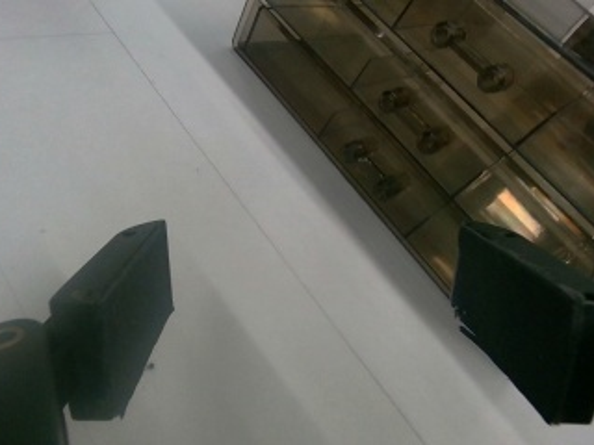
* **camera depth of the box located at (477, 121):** 16.5 centimeters.
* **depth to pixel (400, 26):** 17.2 centimeters.
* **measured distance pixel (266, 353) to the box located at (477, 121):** 12.3 centimeters.
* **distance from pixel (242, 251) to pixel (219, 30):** 15.4 centimeters.
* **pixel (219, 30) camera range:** 24.4 centimeters.
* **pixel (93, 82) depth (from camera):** 17.8 centimeters.
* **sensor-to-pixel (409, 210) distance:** 20.0 centimeters.
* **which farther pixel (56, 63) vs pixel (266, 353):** Pixel (56, 63).
